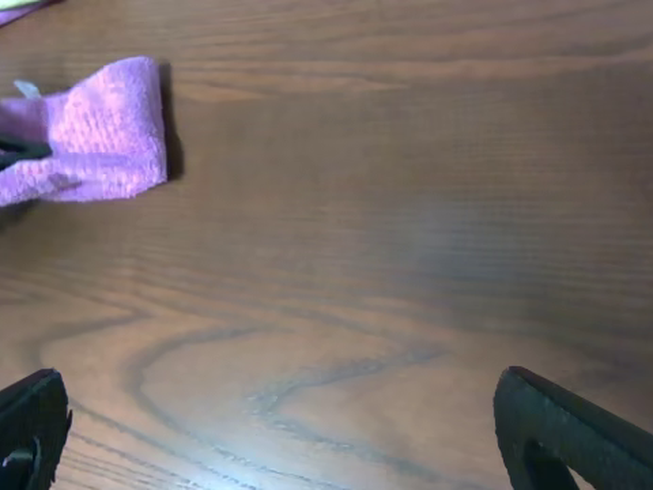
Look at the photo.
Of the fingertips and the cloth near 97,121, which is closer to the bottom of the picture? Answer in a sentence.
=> The fingertips are nearer the bottom of the picture than the cloth near 97,121.
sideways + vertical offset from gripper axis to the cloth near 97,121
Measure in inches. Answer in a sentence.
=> The alignment correction needed for the cloth near 97,121 in the tool frame is 5.7 inches left and 0.5 inches up.
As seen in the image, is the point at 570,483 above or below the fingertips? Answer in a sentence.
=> The point at 570,483 appears below the fingertips in the image.
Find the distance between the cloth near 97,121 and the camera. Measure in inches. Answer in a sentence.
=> The cloth near 97,121 sits 13.9 inches from the camera.
